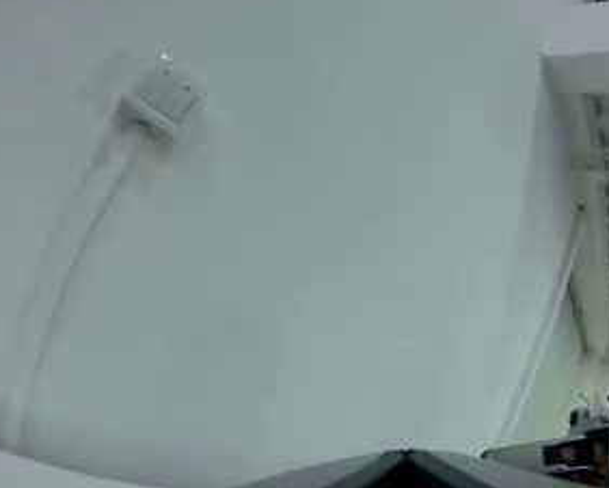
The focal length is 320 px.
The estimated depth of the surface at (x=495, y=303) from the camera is 1.06 meters.
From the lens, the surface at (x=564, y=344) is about 2.56 meters away.
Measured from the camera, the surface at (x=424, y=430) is 0.90 meters away.
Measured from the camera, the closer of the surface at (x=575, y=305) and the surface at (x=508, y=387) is the surface at (x=508, y=387).
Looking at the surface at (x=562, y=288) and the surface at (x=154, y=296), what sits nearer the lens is the surface at (x=154, y=296).
